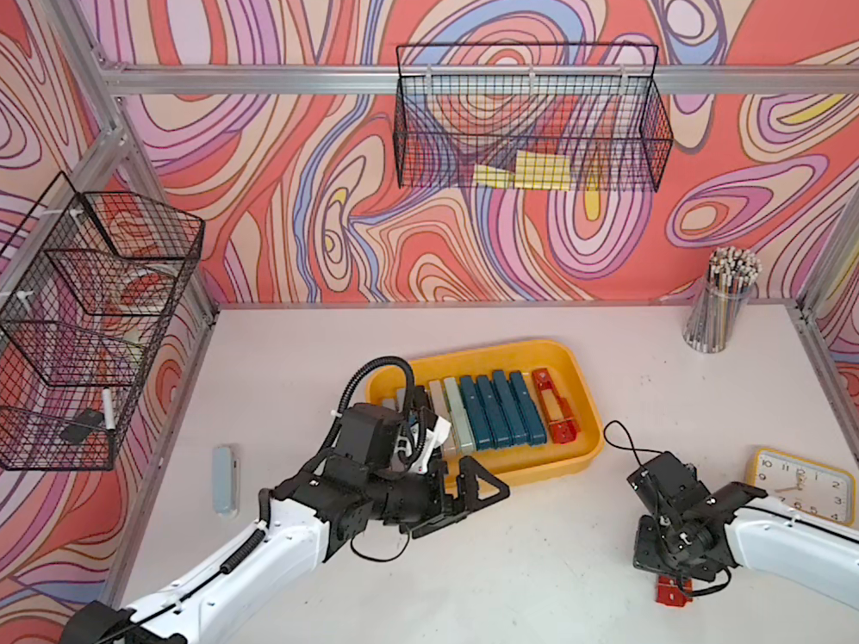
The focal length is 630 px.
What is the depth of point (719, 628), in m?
0.85
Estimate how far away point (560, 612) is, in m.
0.86
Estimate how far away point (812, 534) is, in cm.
55.9
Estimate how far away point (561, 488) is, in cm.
97.1
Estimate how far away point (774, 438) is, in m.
1.09
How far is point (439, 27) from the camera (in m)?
0.89
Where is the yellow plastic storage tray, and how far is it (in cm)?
(574, 366), 105.7 cm
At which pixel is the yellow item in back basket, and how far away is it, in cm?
(528, 164), 92.5 cm
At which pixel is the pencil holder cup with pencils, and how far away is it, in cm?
(732, 272), 102.6 cm
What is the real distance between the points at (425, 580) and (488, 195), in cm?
64.2
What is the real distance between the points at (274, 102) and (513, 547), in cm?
75.9
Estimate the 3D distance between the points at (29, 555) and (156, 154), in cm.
62.1
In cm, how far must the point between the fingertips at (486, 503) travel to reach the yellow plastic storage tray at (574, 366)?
34.1
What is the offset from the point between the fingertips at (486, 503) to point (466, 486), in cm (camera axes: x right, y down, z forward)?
-2.3, -3.8, -9.2
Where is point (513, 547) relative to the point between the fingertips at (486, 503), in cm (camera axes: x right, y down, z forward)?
4.0, 9.0, 11.7
